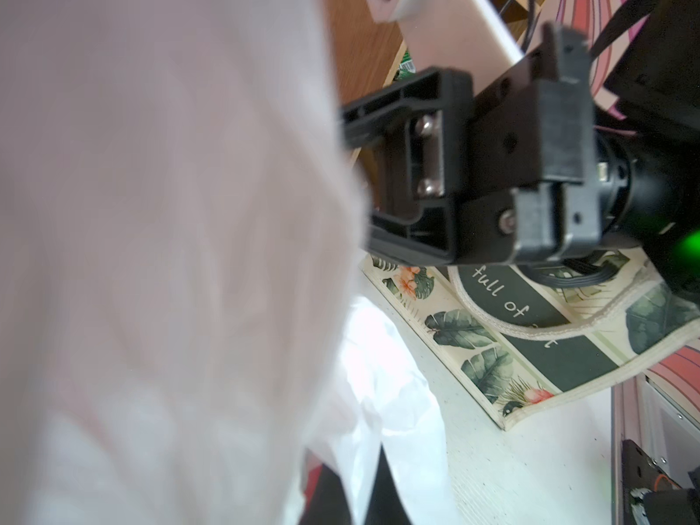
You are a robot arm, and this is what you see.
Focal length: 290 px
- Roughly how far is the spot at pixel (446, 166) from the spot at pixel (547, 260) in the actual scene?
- Around 42 mm.
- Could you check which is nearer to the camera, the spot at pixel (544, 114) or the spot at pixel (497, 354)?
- The spot at pixel (544, 114), I think.
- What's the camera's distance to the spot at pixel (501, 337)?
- Close to 332 mm.
